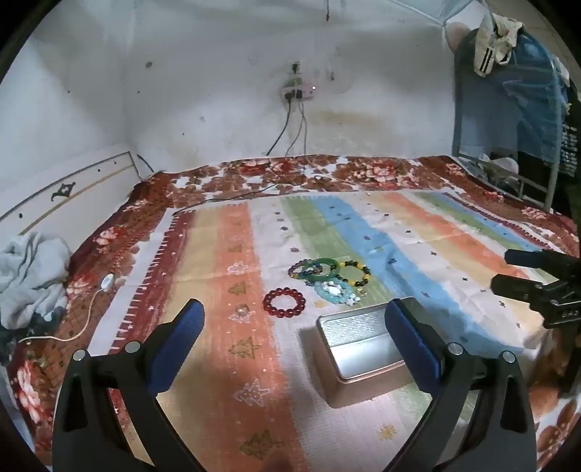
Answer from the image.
The spot at <303, 169> is less than 460 mm from camera, true? Return a boolean.

False

Depth-wise, which is further back, the spot at <311, 296> or the spot at <202, 240>?

The spot at <202, 240>.

Could you work out the distance between the spot at <202, 240> and the spot at <355, 188>? A rough figure will do.

Roughly 691 mm.

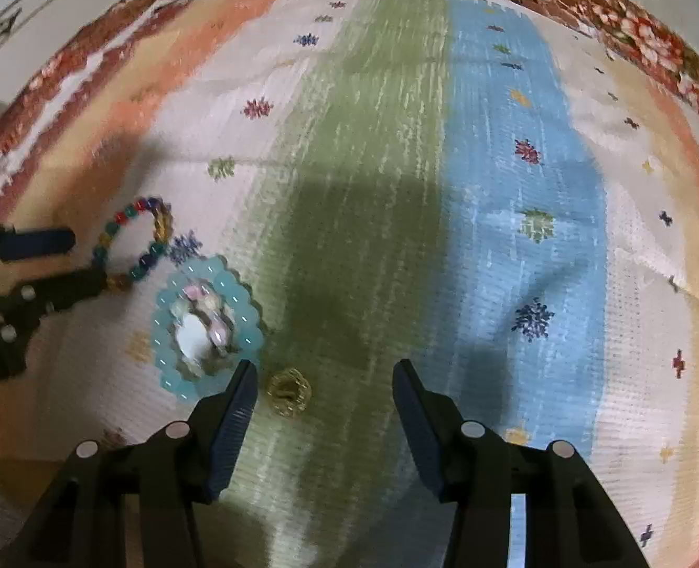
The spot at <312, 563> is less than 80 mm from camera, true? Return a boolean.

False

Depth-wise, which is further back, the spot at <401, 484> or the spot at <68, 240>?

The spot at <68, 240>.

Could you work out the distance between the spot at <68, 240> and the spot at <499, 307>? A rough figure will do.

Roughly 251 mm.

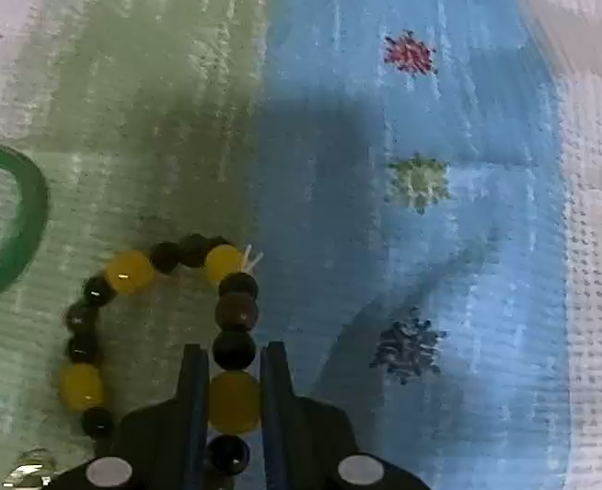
The spot at <578, 13> is less than 400 mm from camera, true? Return a boolean.

True

Depth-wise, which is further back, the spot at <422, 5> or the spot at <462, 183>?

The spot at <422, 5>.

Could you work out the distance between the spot at <8, 164> and the spot at <462, 183>? A rough figure will do.

Roughly 164 mm.

